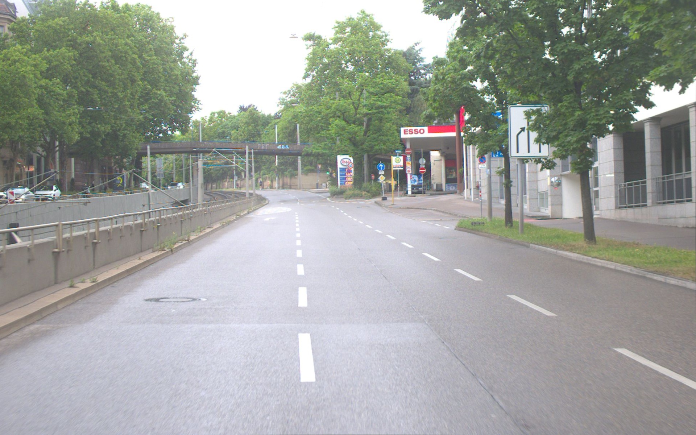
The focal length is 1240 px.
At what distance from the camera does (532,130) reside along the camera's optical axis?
124 ft

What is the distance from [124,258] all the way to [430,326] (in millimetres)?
11041

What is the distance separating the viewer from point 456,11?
29.5 metres

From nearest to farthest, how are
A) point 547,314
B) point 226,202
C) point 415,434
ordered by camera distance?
point 415,434 < point 547,314 < point 226,202

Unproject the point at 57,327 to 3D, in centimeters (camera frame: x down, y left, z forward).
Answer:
(126, 319, 1374)

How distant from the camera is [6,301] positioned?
14.5 metres

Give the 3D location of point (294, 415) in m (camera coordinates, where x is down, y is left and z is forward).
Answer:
(1.38, 0.35, 8.52)

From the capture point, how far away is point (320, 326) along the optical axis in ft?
46.1

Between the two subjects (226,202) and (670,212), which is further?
(226,202)

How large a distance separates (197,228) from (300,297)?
22162mm

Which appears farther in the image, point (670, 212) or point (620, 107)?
point (670, 212)

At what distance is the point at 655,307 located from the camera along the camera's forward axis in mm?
16375

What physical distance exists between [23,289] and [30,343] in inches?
127

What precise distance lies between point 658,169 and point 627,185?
2.60 meters

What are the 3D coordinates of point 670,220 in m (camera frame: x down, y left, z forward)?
(0.27, -11.07, 42.30)

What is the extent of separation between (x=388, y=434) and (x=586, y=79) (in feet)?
73.6

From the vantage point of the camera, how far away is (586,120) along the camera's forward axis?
98.2 feet

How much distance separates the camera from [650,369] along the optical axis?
10.7 metres

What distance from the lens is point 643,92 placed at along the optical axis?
32633 mm

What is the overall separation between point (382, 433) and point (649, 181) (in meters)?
43.8

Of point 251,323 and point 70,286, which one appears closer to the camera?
point 251,323

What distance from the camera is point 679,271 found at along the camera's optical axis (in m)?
21.8

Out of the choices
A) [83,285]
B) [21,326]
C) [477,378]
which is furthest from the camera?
[83,285]
